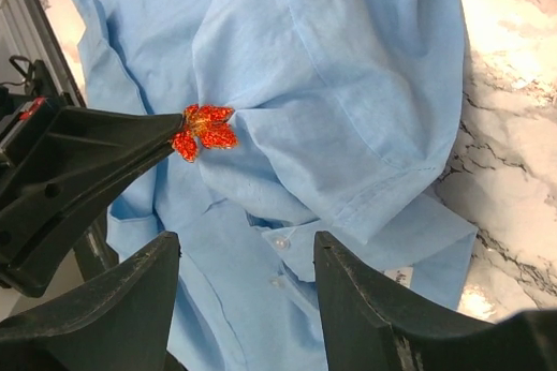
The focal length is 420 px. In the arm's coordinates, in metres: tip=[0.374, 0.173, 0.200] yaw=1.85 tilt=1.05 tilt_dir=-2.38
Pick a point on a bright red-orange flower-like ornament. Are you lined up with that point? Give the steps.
Bright red-orange flower-like ornament: pixel (206, 121)
Going straight down, the gripper lands at: (372, 220)
Offset right in the picture ≈ -0.082 m
Offset up in the picture ≈ 0.058 m
Picture right, in the arm's axes = (cos(yaw), sin(yaw)) = (cos(1.85), sin(1.85)) = (-0.276, 0.961)
Picture up, in the arm's axes = (-sin(yaw), cos(yaw)) = (-0.961, -0.276)
Move = offset right × picture right + offset up × picture up = -0.082 × (-0.276, 0.961) + 0.058 × (-0.961, -0.276) = (-0.033, -0.095) m
Goal = tip + move = (0.374, 0.173) + (-0.033, -0.095) = (0.341, 0.078) m
Distance to move = √((-0.033)² + (-0.095)²) = 0.101 m
Lined up (within 0.02 m)? 0.101 ≥ 0.02, so no
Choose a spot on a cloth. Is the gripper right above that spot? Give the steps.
Cloth: pixel (320, 30)
Going straight down, the gripper lands at: (372, 220)
Offset right in the picture ≈ -0.029 m
Offset up in the picture ≈ 0.110 m
Picture right, in the arm's axes = (cos(yaw), sin(yaw)) = (cos(1.85), sin(1.85)) = (-0.276, 0.961)
Picture up, in the arm's axes = (-sin(yaw), cos(yaw)) = (-0.961, -0.276)
Move = offset right × picture right + offset up × picture up = -0.029 × (-0.276, 0.961) + 0.110 × (-0.961, -0.276) = (-0.098, -0.058) m
Goal = tip + move = (0.374, 0.173) + (-0.098, -0.058) = (0.276, 0.115) m
Distance to move = √((-0.098)² + (-0.058)²) = 0.114 m
Lined up (within 0.02 m)? 0.114 ≥ 0.02, so no
